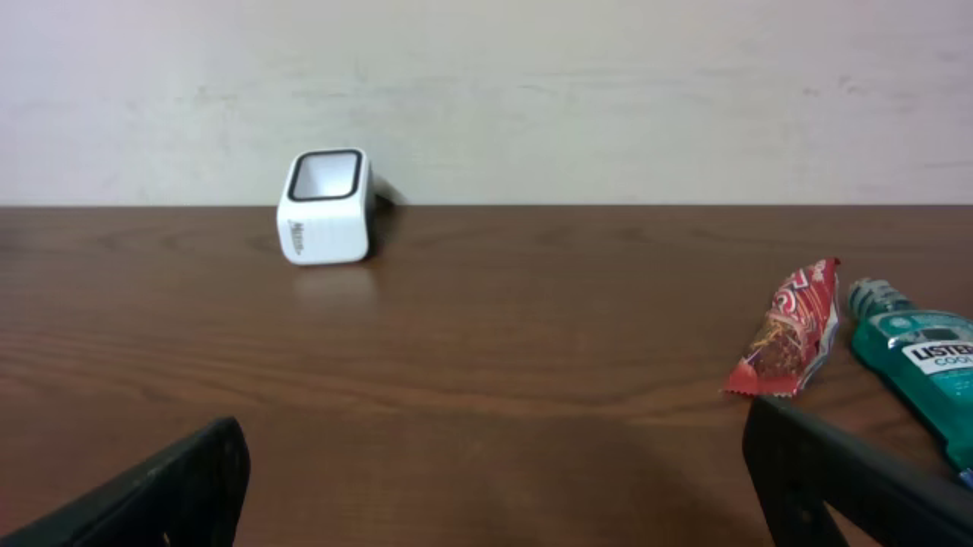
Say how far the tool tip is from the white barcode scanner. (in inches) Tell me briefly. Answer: Something like 17 inches.
